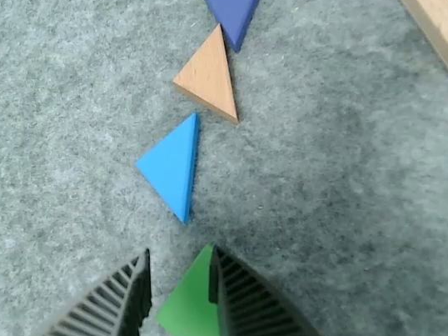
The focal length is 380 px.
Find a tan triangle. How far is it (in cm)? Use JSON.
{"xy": [204, 79], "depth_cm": 16.3}
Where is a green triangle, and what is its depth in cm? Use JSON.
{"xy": [187, 315], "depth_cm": 14.0}
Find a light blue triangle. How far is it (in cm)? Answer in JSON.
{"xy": [167, 165], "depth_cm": 16.2}
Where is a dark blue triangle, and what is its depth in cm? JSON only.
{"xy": [232, 10], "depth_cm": 17.0}
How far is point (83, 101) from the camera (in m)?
0.192
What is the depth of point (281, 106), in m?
0.158
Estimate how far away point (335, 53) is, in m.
0.156
